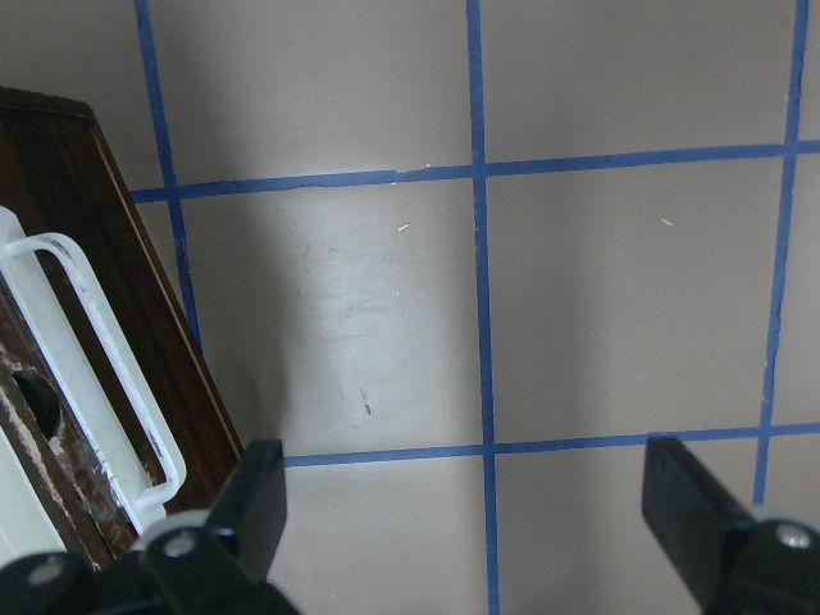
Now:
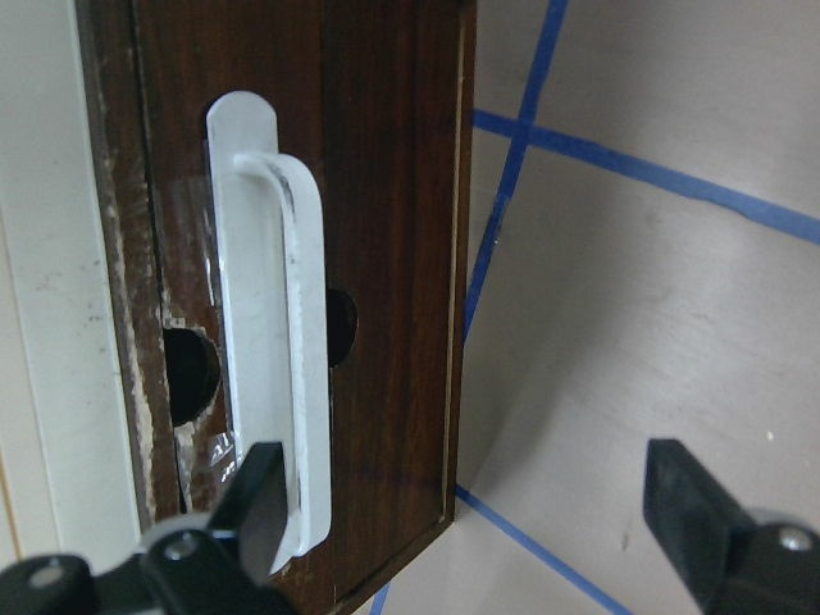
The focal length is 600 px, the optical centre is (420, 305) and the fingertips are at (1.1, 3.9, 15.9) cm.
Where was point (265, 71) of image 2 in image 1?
out of view
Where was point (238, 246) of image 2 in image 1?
[35, 304]
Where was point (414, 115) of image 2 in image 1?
[95, 203]
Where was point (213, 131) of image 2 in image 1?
out of view
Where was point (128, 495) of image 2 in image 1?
[36, 497]
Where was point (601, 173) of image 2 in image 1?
[235, 197]
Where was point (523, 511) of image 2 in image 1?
[302, 439]
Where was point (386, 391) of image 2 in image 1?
[167, 397]
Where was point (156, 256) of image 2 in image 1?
out of view
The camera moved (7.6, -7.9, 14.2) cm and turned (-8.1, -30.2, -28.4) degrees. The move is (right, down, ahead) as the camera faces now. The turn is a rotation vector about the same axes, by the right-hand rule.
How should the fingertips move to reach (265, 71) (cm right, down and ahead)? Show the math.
Same point in image 1: out of view, so can't triangulate
Depth ~ 22.3 cm
Right of the camera = (x - centre x) * depth / focal length = (265 - 420) * 22.3 / 600 = -5.8 cm
Down from the camera = (y - centre y) * depth / focal length = (71 - 305) * 22.3 / 600 = -8.7 cm
Offset = (right, down, depth) - fingertips = (-5.8, -8.7, 22.3) - (1.1, 3.9, 15.9) = (-6.9, -12.6, 6.4) cm
If I closed now, would that point be between the fingertips? no
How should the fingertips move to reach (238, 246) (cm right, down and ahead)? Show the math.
Same point in image 1: (35, 304)
Lens distortion: small
Corrected for the turn = (35, 304) rotated by (8.1, 30.2, 28.4) degrees = (438, 138)
Shift in x = 438 - 238 = 200 px
Pixels from centre = 438 - 420 = 18 px
Depth = (focal length * move right - pixels from centre * move ahead) / shift = (600 * 7.6 - 18 * 14.2) / 200 = (4560 - 255.6) / 200 = 4304.4 / 200 = 21.5 cm
Right of the camera = (x - centre x) * depth / focal length = (238 - 420) * 21.5 / 600 = -6.5 cm
Down from the camera = (y - centre y) * depth / focal length = (246 - 305) * 21.5 / 600 = -2.1 cm
Offset = (right, down, depth) - fingertips = (-6.5, -2.1, 21.5) - (1.1, 3.9, 15.9) = (-7.6, -6.0, 5.6) cm
If I closed now, would that point be between the fingertips? no
